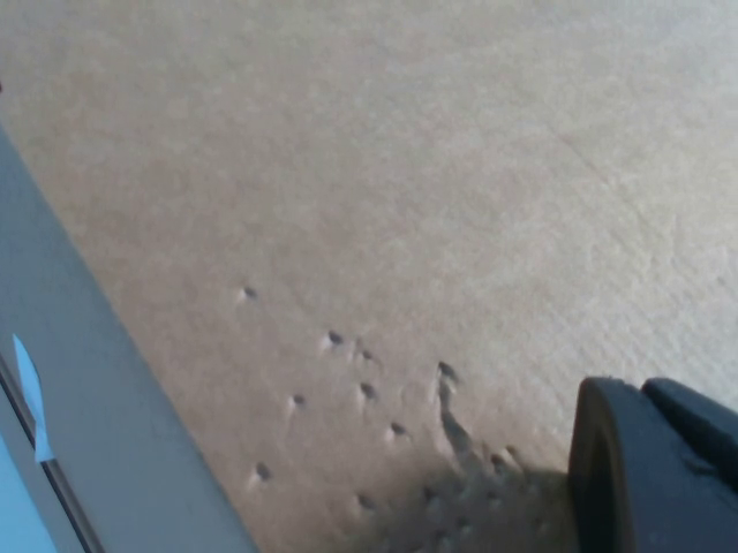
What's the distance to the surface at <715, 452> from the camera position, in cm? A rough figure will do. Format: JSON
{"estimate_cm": 9}
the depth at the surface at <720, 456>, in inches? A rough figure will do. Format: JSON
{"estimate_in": 4}
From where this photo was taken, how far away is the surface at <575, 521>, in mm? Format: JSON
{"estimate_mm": 113}
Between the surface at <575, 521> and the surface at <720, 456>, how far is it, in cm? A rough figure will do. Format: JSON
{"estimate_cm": 3}
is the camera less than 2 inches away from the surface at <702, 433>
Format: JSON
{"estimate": false}
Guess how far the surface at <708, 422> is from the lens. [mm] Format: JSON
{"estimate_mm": 97}
